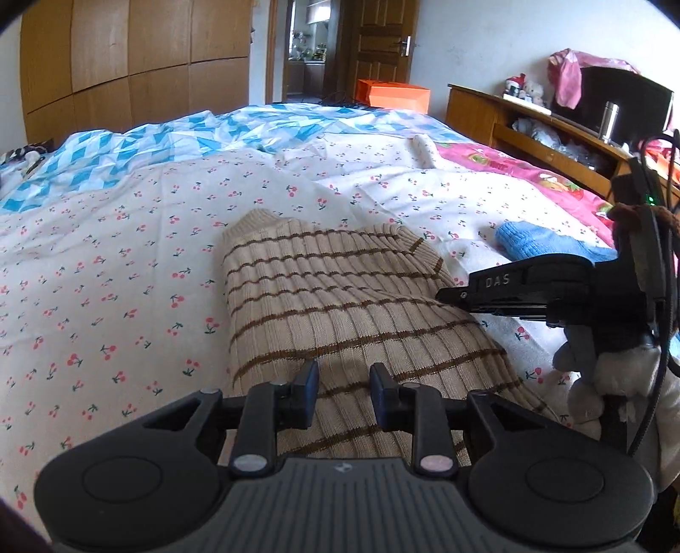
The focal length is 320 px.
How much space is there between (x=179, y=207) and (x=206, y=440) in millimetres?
372

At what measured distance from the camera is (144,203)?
36.1cm

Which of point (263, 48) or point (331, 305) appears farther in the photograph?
point (263, 48)

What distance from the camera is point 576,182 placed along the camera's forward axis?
0.939m

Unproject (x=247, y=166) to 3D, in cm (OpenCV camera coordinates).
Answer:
(-13.4, -18.1, 40.9)

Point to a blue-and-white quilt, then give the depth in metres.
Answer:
(179, 141), 0.574 metres

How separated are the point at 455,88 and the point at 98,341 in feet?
5.783

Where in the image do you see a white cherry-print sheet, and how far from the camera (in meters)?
[128,264], 0.280 meters

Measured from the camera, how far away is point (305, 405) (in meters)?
0.097

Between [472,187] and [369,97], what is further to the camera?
[369,97]

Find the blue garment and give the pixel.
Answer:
[540,245]

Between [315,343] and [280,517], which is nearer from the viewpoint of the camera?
[280,517]

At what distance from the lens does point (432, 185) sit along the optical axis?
1.475 feet

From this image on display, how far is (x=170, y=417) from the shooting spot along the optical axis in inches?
2.98

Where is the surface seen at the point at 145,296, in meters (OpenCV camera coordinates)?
(-0.177, 0.001, 0.247)

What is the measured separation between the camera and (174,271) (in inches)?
10.88

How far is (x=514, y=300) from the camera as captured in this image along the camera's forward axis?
159mm

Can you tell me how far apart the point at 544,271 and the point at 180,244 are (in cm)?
32.8

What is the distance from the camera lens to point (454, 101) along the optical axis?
1353 millimetres

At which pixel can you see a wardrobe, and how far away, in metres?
(128,64), 1.240 metres

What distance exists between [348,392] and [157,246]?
10.80 inches

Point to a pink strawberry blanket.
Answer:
(531, 175)
